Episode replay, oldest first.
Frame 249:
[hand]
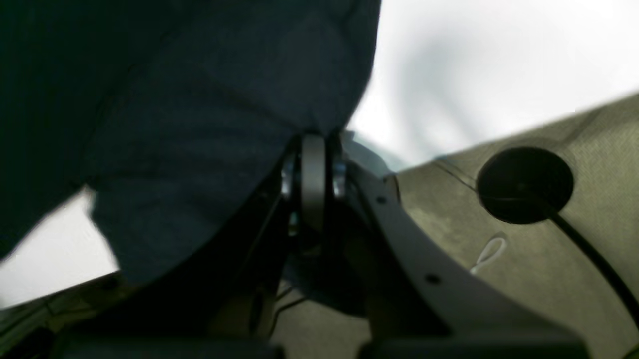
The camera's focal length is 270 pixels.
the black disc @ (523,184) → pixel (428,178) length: 9 in
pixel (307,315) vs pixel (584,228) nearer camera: Pixel (584,228)
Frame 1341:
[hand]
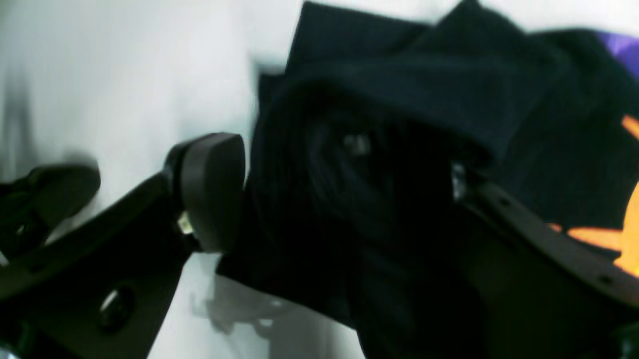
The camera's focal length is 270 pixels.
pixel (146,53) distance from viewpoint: 9 in
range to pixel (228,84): 8 in
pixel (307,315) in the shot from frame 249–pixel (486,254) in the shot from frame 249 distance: 29 in
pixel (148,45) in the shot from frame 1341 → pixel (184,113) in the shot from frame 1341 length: 3 in
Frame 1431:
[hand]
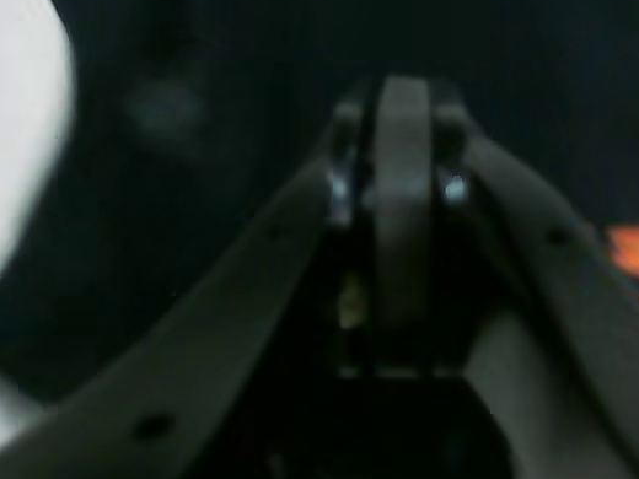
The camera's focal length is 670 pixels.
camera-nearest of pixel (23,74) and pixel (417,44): Pixel (417,44)
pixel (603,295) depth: 3 in
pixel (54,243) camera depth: 11 in
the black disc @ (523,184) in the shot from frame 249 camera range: 29 in
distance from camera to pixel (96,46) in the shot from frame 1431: 10 in
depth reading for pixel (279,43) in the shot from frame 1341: 7 in
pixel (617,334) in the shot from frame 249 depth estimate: 31 in
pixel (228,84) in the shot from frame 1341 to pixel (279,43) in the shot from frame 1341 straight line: 2 in
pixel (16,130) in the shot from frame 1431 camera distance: 11 in
